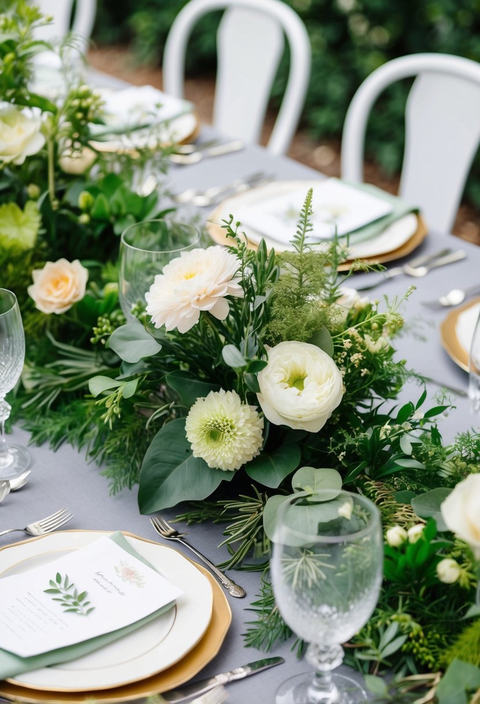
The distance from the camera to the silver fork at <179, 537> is 54.9 inches.
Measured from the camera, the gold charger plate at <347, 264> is 72.5 inches away.
